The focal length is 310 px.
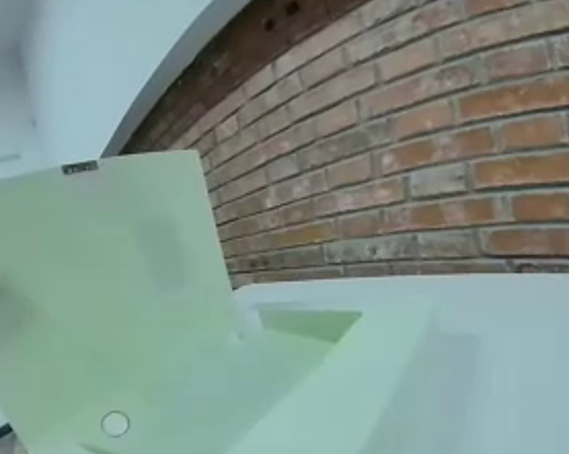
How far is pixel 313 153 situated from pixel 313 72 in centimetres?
18.5

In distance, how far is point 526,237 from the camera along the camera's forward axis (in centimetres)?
49.3

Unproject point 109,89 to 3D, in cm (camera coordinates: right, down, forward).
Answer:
(-66.3, -58.1, 116.3)

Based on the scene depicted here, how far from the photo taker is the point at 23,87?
2.409 m

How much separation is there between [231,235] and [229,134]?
0.331m

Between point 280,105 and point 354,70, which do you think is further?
point 280,105

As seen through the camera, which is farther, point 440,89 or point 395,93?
point 395,93

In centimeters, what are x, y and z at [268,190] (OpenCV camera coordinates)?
(-4.6, -10.6, 91.8)

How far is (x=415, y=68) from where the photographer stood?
1.912ft

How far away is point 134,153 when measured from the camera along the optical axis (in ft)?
4.801

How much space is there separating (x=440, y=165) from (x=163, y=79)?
2.824 feet

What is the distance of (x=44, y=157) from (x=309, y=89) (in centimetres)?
278.8

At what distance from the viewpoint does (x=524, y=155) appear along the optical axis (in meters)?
0.481

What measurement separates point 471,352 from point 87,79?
1.711 metres

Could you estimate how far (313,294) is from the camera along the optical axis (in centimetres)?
61.6

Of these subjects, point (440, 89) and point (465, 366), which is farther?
point (440, 89)

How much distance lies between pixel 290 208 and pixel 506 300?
59.5 centimetres

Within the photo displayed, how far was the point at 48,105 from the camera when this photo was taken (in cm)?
194.3

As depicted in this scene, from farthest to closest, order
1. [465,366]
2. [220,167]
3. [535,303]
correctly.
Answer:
[220,167] → [535,303] → [465,366]

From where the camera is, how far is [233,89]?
926mm

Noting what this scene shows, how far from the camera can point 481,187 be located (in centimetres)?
54.0

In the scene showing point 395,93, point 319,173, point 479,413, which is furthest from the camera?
point 319,173

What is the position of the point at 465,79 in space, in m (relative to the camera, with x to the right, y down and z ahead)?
(0.311, -0.276, 0.527)
